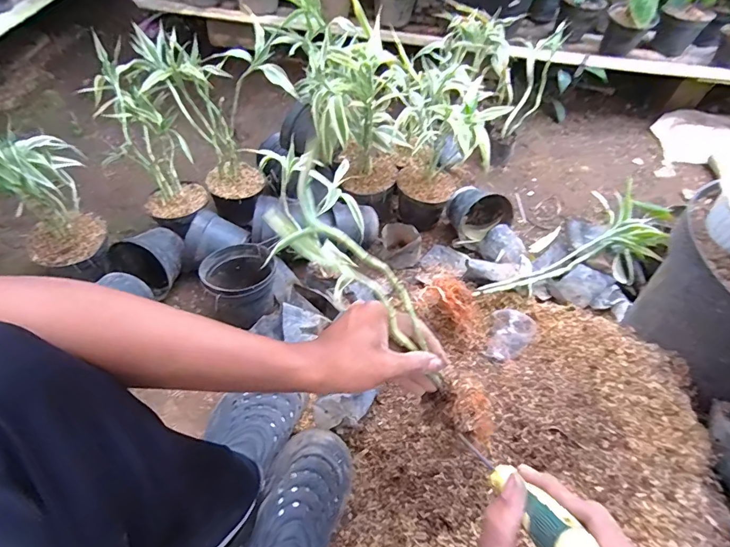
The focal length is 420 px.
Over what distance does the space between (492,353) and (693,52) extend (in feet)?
4.426

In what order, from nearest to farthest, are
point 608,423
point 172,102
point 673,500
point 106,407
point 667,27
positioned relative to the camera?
point 106,407 → point 673,500 → point 608,423 → point 172,102 → point 667,27

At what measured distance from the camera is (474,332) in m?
0.710

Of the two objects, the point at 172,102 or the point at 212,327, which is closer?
the point at 212,327

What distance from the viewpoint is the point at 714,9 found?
1275 mm

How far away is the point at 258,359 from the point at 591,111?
5.006 ft

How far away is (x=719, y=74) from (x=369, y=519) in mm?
1611

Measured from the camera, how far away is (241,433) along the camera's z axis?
21.81 inches

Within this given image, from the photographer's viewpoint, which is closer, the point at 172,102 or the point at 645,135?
the point at 172,102

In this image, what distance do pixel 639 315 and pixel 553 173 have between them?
2.008ft

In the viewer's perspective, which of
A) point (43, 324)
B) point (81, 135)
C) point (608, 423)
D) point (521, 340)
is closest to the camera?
point (43, 324)

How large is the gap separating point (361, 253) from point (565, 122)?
1.337 meters

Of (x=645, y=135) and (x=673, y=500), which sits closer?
(x=673, y=500)

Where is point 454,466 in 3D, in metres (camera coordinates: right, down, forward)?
(0.111, 0.241, 0.521)

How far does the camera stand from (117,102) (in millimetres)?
763

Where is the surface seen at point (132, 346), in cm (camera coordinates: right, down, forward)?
(-16.7, 5.2, 29.9)

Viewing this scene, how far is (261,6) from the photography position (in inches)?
49.44

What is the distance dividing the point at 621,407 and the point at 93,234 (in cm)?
91.1

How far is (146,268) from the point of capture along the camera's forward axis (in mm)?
833

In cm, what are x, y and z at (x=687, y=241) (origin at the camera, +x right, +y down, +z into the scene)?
(42.7, -4.3, 56.1)

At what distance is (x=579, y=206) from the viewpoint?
3.529ft

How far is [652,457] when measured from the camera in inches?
19.59

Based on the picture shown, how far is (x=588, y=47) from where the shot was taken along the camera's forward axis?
4.488ft
